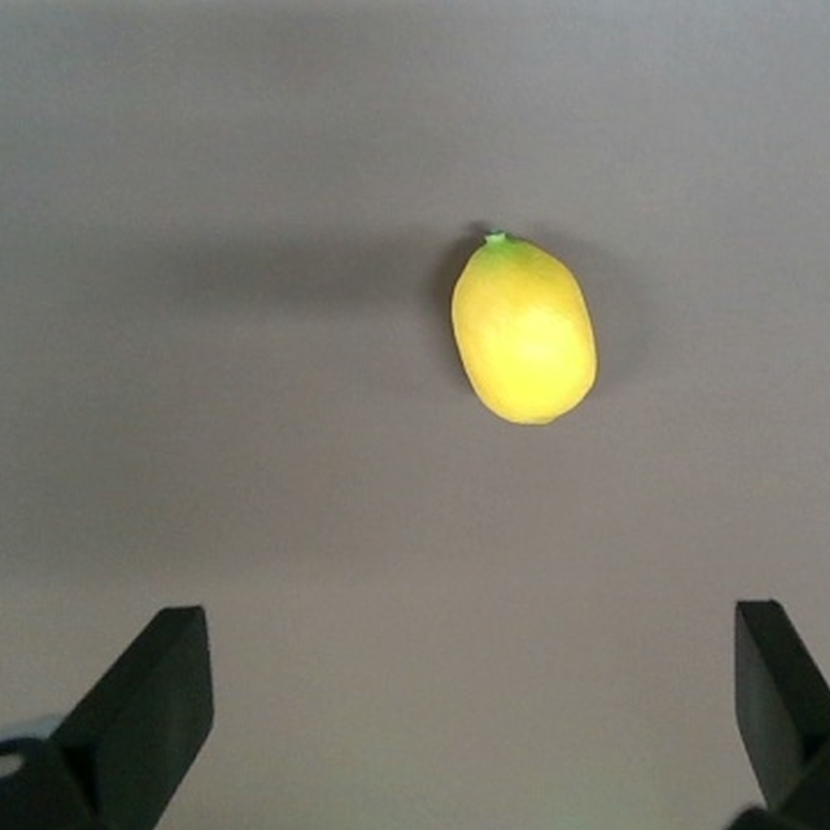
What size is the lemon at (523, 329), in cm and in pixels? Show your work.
Actual size ≈ 8.5 cm
Edges: (496, 234), (549, 420)
Size in the image = √((549 − 496)² + (420 − 234)²) = 193 px
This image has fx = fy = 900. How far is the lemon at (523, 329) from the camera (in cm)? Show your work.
Distance = focal length × actual size / size in the image = 900 × 8.5 / 193 = 39.6 cm
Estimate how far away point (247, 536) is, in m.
0.469
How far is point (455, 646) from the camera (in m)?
0.503
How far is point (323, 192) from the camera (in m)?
0.406
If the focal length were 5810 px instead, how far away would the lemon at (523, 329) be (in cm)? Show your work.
Distance = focal length × actual size / size in the image = 5810 × 8.5 / 193 = 255.9 cm
